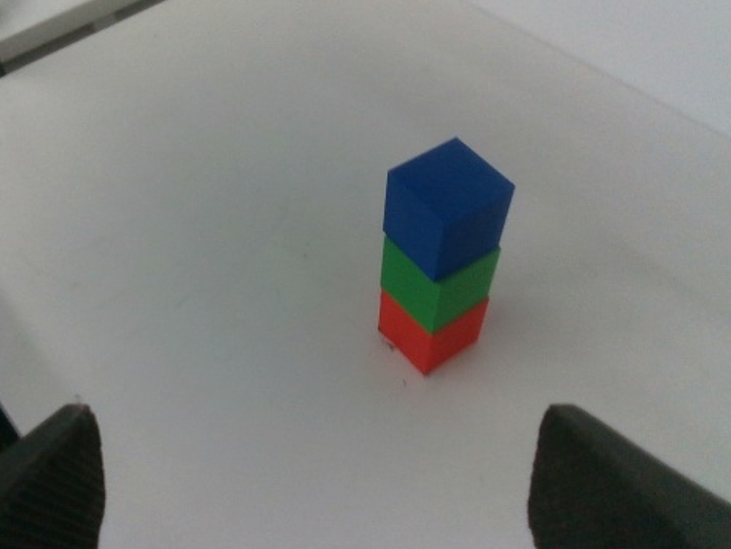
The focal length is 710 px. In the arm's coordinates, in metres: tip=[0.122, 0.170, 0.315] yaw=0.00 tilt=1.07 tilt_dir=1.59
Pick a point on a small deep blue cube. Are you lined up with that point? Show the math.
Small deep blue cube: pixel (447, 190)
Where the gripper would land, going straight down: below the picture
Offset right in the picture: about 0.076 m
Offset up in the picture: about 0.229 m
Picture right, in the arm's axes = (cos(yaw), sin(yaw)) = (cos(0.00), sin(0.00)) = (1.000, 0.000)
Picture up, in the arm's axes = (-sin(yaw), cos(yaw)) = (0.000, 1.000)
Move = offset right * picture right + offset up * picture up = 0.076 * (1.000, 0.000) + 0.229 * (0.000, 1.000) = (0.076, 0.229) m
Goal = tip + move = (0.122, 0.170) + (0.076, 0.229) = (0.198, 0.399) m
Length of the move = sqrt(0.076^2 + 0.229^2) = 0.241 m
Lined up (within 0.02 m)? 0.241 >= 0.02, so no
